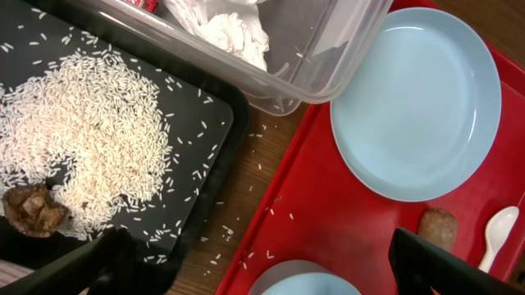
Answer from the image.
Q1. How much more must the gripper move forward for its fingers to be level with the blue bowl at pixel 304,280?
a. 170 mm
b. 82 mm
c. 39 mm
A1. b

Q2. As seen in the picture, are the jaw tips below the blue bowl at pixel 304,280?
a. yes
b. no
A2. b

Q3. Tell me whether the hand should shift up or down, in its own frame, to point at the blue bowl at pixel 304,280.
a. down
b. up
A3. a

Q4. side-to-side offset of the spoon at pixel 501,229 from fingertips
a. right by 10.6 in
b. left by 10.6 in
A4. a

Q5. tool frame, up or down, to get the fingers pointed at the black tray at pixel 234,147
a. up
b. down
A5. b

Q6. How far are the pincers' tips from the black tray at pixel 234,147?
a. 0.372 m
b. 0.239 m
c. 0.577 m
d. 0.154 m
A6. d

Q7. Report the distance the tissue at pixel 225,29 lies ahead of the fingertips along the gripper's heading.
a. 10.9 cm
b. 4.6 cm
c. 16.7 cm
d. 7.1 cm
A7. c

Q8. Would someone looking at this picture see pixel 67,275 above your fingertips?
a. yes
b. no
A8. b

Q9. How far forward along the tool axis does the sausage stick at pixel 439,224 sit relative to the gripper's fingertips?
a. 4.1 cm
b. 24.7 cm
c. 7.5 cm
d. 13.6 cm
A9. d

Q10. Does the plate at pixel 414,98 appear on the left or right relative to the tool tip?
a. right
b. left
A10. a

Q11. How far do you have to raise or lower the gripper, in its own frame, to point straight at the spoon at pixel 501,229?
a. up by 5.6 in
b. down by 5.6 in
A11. b

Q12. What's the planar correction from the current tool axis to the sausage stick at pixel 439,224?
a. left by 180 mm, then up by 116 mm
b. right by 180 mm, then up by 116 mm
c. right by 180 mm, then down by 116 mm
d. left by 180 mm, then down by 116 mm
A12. c

